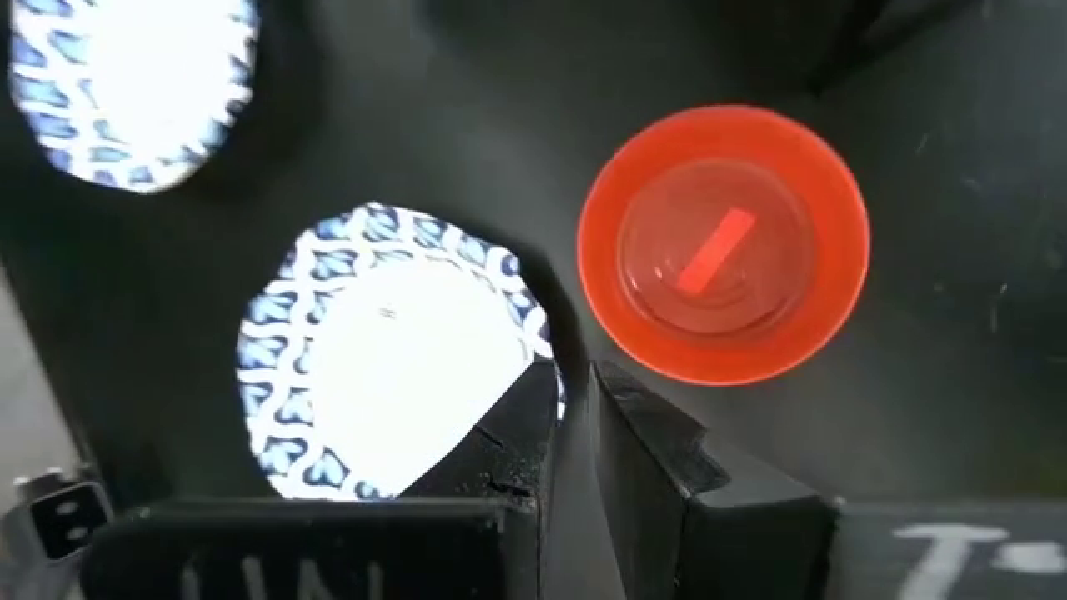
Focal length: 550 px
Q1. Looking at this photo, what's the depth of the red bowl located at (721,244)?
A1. About 265mm from the camera.

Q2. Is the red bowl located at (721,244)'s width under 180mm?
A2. yes

